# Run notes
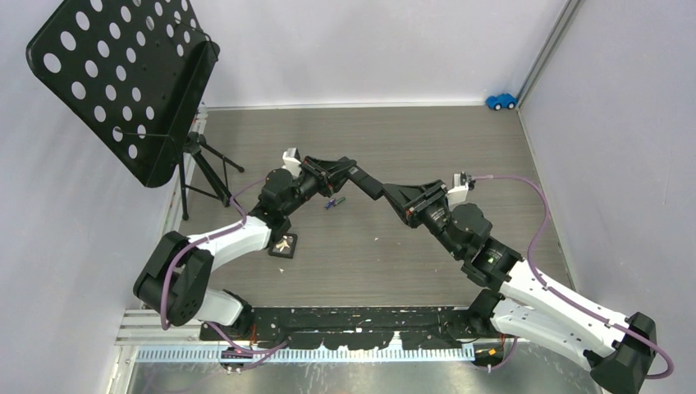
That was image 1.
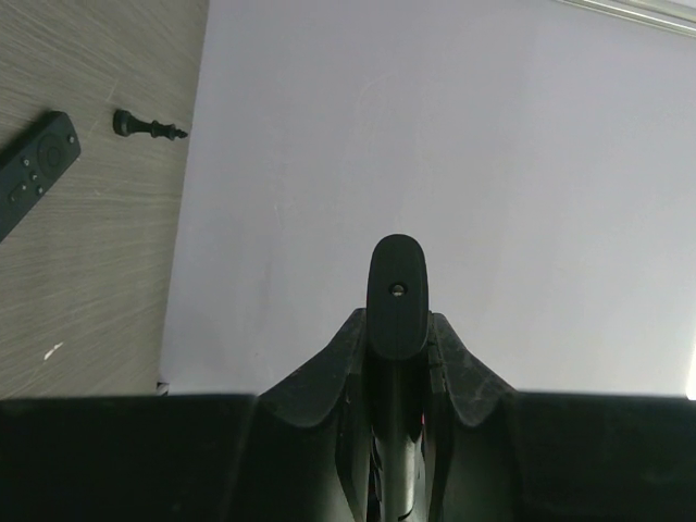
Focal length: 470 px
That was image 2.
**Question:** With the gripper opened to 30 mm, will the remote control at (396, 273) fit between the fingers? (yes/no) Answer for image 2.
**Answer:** yes

